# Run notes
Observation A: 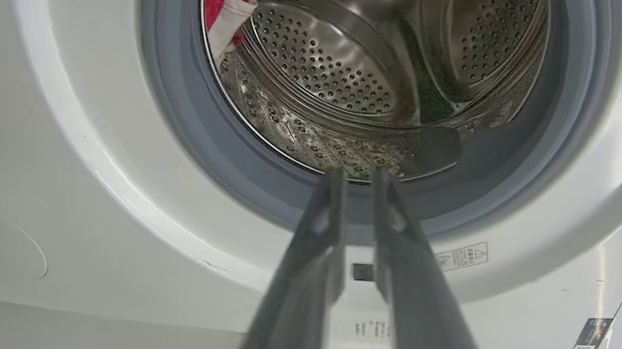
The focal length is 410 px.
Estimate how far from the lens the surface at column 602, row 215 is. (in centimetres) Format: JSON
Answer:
{"answer_cm": 32.2}
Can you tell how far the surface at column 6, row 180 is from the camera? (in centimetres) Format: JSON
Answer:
{"answer_cm": 41.8}
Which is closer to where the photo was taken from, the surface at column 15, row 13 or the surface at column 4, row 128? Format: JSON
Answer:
{"answer": "surface at column 15, row 13"}
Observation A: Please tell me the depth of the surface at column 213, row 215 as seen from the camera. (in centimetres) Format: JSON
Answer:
{"answer_cm": 41.9}
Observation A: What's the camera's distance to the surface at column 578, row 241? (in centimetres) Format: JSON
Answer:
{"answer_cm": 33.7}
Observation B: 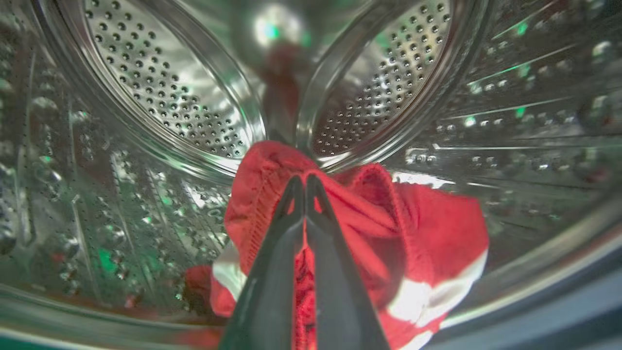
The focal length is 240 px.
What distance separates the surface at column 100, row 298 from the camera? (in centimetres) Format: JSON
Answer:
{"answer_cm": 14.7}
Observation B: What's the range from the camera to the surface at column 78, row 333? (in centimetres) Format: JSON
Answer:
{"answer_cm": 12.7}
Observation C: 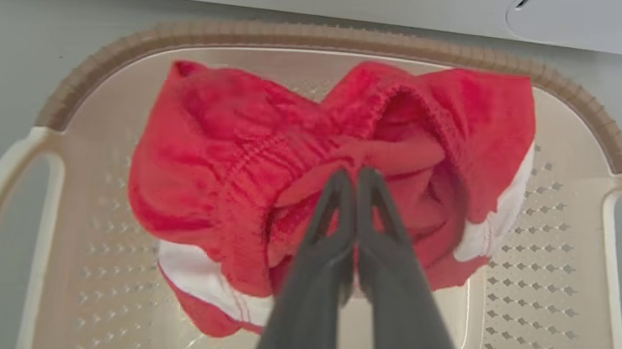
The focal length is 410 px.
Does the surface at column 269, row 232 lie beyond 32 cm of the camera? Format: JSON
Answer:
{"answer": false}
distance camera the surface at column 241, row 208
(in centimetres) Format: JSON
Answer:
{"answer_cm": 12.9}
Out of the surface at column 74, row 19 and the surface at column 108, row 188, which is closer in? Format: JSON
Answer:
{"answer": "surface at column 108, row 188"}
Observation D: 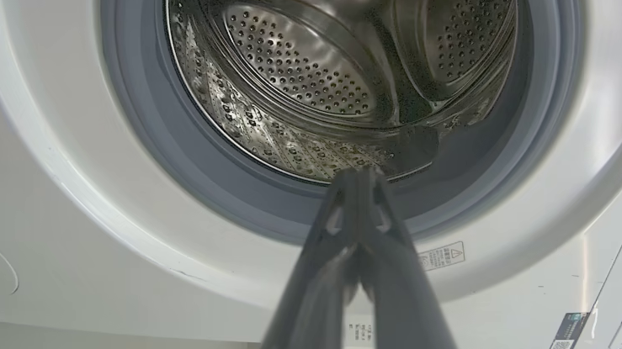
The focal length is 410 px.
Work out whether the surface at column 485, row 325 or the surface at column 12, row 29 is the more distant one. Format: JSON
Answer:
{"answer": "surface at column 485, row 325"}
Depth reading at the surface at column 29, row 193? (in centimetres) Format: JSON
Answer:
{"answer_cm": 39.2}
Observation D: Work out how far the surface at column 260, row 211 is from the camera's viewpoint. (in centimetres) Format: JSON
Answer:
{"answer_cm": 39.3}
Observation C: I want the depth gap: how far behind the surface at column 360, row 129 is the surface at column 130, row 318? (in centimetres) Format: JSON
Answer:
{"answer_cm": 15.0}
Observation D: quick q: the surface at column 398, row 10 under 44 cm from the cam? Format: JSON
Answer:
{"answer": false}
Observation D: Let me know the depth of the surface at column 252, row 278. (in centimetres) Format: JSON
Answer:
{"answer_cm": 44.1}
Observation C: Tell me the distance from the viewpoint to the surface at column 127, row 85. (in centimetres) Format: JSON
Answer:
{"answer_cm": 22.1}
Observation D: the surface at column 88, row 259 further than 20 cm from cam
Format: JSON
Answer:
{"answer": true}
